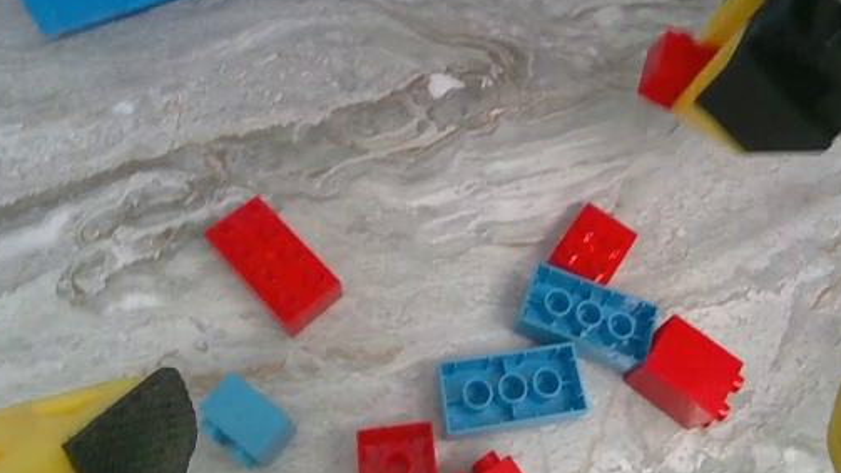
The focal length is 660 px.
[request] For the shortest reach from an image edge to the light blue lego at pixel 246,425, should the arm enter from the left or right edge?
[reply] left
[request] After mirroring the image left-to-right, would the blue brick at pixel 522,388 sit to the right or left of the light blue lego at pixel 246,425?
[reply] left
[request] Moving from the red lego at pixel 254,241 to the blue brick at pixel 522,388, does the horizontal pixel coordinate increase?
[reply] yes
